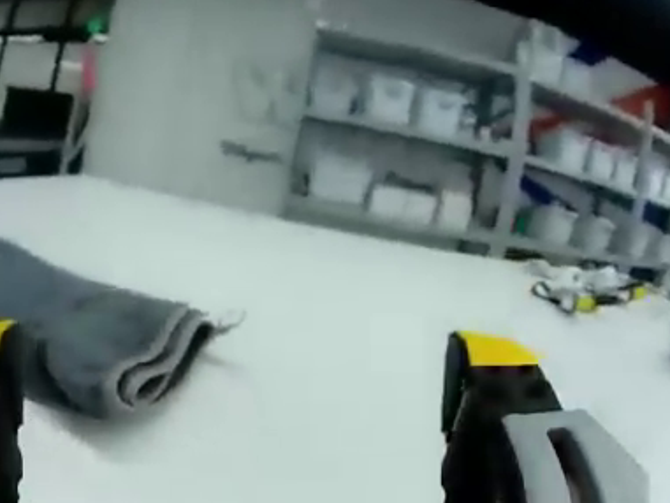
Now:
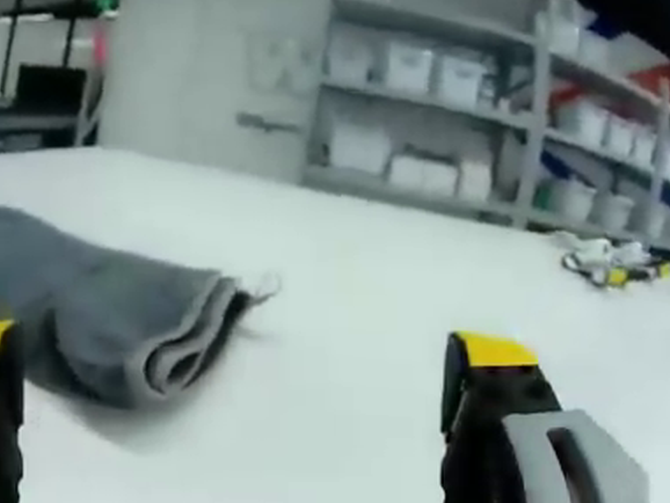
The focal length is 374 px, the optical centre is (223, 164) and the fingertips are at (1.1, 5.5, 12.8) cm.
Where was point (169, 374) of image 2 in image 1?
[138, 391]
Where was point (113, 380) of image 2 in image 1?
[91, 394]
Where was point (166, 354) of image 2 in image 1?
[136, 374]
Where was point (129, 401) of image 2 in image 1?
[103, 412]
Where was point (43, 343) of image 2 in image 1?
[34, 363]
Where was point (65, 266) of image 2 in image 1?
[51, 295]
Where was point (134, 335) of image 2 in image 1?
[110, 357]
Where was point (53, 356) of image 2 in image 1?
[43, 374]
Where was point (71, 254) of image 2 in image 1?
[55, 284]
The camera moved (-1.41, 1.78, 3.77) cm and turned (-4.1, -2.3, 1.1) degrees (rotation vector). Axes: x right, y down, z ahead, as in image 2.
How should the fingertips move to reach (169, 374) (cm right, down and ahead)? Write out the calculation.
Match in image 1: (138, 391)
Lens distortion: too large to triangulate
Depth ≈ 20.6 cm
Right of the camera ≈ -3.4 cm
Down from the camera ≈ 13.2 cm
Offset = (right, down, depth) - fingertips = (-3.4, 13.2, 20.6) - (1.1, 5.5, 12.8) = (-4.5, 7.7, 7.8) cm
Would the fingertips close on that exact spot? no
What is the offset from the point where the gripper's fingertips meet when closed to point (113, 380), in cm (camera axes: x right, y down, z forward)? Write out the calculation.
Match in image 1: (91, 394)
Lens distortion: too large to triangulate
Depth ≈ 17.4 cm
Right of the camera ≈ -6.0 cm
Down from the camera ≈ 11.9 cm
Offset = (right, down, depth) - fingertips = (-6.0, 11.9, 17.4) - (1.1, 5.5, 12.8) = (-7.1, 6.4, 4.6) cm
Would the fingertips close on that exact spot? no
